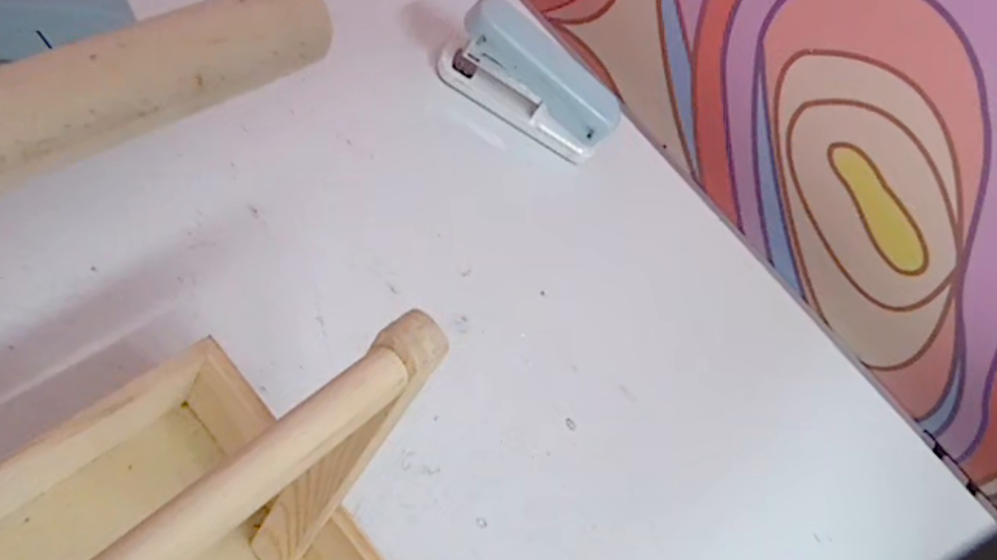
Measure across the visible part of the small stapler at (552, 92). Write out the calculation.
Physical size: about 10.3 cm
Opposite edges: (462, 29), (612, 134)
Apparent size = sqrt((612 - 462)^2 + (134 - 29)^2) = 183 px
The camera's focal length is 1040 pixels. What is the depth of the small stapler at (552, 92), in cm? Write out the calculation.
Depth = focal length * physical size / apparent size = 1040 * 10.3 / 183 = 58.5 cm
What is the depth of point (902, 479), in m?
0.617
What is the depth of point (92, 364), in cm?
41.9
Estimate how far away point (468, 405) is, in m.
0.496
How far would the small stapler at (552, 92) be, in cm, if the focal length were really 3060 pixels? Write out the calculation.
Depth = focal length * physical size / apparent size = 3060 * 10.3 / 183 = 172.2 cm
